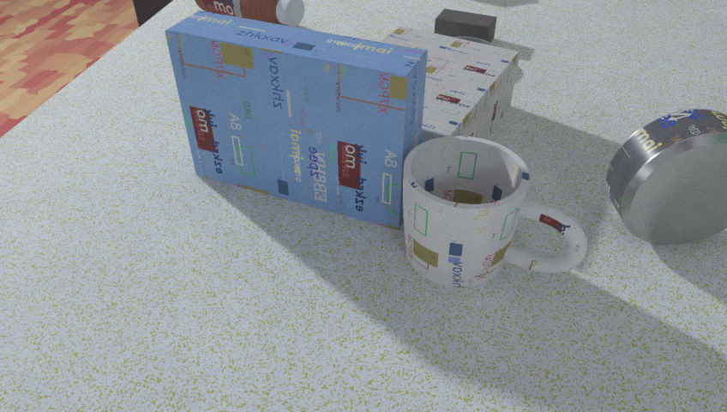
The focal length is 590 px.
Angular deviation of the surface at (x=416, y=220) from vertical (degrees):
3°
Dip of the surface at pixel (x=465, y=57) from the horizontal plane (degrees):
0°
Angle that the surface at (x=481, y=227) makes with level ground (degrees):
88°
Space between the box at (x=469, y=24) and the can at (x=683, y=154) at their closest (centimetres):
27 cm
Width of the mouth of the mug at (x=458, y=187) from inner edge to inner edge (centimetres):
6 cm
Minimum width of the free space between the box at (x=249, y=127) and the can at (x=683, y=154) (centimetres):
12 cm
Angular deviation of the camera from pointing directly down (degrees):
51°
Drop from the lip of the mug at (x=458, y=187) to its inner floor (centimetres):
6 cm
